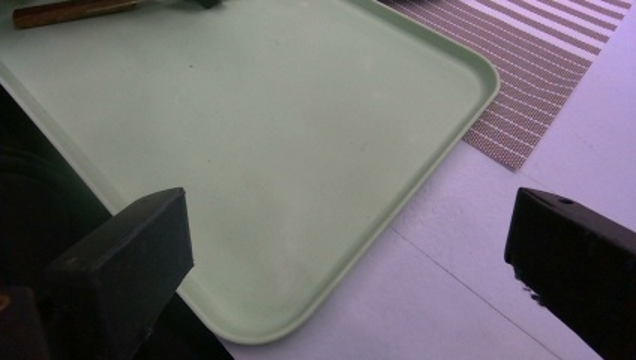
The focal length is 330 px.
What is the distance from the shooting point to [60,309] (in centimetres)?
5.5

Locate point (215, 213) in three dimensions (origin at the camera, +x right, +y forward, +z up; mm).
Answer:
(-60, 194, -20)

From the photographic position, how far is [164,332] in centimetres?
15.8

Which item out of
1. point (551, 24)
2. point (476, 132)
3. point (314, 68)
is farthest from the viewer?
point (551, 24)

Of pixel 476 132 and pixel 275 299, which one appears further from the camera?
pixel 476 132

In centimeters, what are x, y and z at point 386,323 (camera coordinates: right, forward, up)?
(3.6, 16.7, -7.3)

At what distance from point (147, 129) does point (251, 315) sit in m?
0.147

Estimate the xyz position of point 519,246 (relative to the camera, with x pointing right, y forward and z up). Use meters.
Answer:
(0.055, 0.088, -0.018)

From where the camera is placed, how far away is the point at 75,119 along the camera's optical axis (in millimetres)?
229

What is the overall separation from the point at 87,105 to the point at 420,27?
0.878 ft

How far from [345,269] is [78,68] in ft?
0.851

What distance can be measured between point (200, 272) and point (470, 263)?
0.494 ft

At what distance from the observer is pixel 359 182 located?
20.6 centimetres

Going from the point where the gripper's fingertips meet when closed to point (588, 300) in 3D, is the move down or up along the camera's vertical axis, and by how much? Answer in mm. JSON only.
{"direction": "down", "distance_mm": 18}

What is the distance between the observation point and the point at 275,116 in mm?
233

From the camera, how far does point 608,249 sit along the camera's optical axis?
0.065 m

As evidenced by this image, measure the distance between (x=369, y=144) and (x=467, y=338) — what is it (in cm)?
12.6

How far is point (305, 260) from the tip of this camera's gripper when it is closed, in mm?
78

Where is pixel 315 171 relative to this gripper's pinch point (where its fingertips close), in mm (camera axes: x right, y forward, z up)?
(-10, 97, 14)

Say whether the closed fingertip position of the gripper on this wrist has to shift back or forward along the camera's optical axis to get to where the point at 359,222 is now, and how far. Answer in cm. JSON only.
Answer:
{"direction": "forward", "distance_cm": 8.0}

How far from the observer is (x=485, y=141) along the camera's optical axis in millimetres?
228

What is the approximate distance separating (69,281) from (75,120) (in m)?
0.225

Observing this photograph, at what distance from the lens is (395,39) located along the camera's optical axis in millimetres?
276

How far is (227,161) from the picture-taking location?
0.213 metres

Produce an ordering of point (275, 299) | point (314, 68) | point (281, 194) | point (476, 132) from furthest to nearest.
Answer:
point (314, 68), point (476, 132), point (281, 194), point (275, 299)

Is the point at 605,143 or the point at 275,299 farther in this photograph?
the point at 605,143

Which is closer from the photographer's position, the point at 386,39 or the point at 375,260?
the point at 375,260
